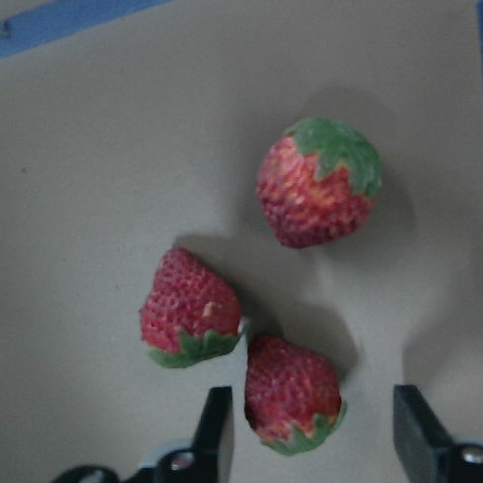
- the strawberry at pixel column 319, row 175 distance from fingertips: 8.8cm
